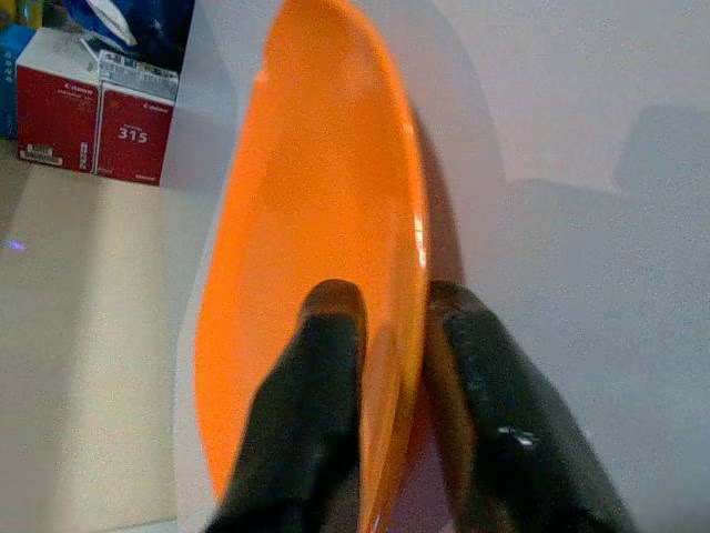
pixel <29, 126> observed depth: 26.9 inches
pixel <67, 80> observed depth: 25.8 inches
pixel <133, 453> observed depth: 17.5 inches
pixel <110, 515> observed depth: 15.6 inches
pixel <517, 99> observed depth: 3.9 inches
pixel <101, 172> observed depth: 29.6 inches
